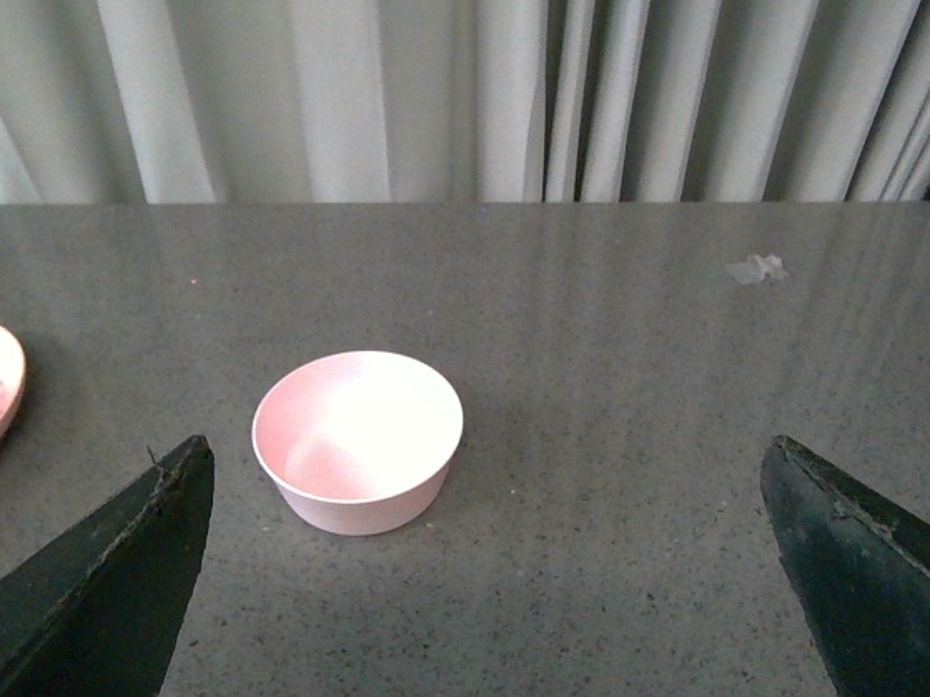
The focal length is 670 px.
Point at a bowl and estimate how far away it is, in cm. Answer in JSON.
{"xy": [356, 435], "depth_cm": 43.7}
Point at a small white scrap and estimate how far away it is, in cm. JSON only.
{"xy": [752, 271], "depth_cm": 61.2}
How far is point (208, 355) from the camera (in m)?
0.510
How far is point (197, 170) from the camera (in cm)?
71.9
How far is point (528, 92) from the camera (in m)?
0.657
